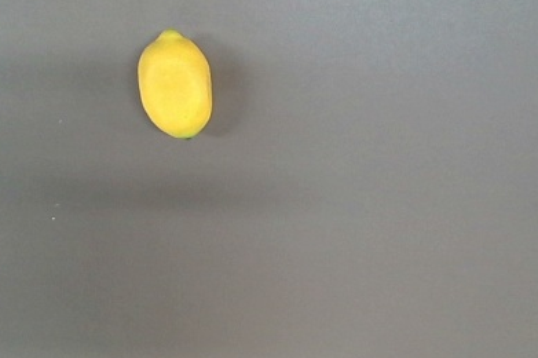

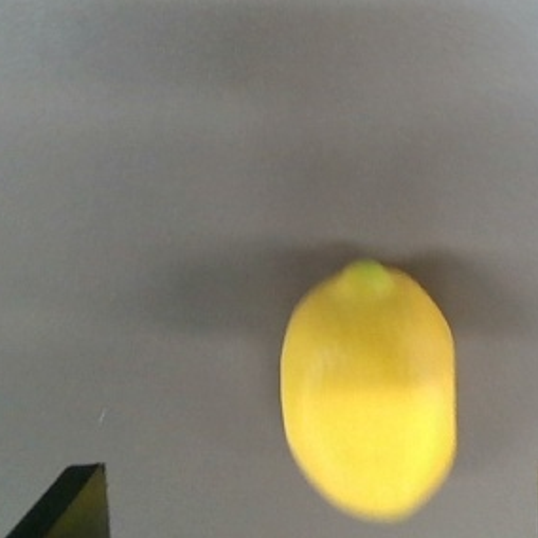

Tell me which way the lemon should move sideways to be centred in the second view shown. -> left
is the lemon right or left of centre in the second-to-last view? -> left
